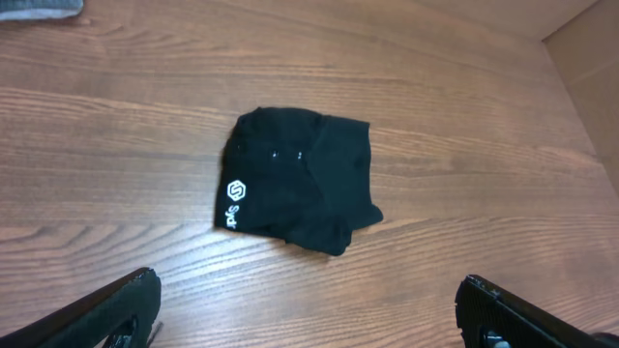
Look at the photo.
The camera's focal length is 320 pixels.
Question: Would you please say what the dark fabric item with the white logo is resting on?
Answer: The dark fabric item is lying on a brown surface with a wood-grain pattern.

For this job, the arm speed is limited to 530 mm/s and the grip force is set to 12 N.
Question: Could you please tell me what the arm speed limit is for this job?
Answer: The arm speed limit for this job is 530 mm/s.

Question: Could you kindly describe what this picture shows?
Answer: The picture shows a dark, loosely folded piece of fabric with a white logo on a brown wood-grain surface, with parts of a black gripper at the lower edge and a bit of blue-grey material in the top left corner.

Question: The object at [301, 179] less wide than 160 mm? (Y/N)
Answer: N

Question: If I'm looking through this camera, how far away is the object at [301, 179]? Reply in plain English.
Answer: The estimated depth of the object at [301, 179] from the camera is 405 mm.

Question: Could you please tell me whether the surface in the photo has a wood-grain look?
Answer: Yes, it does.

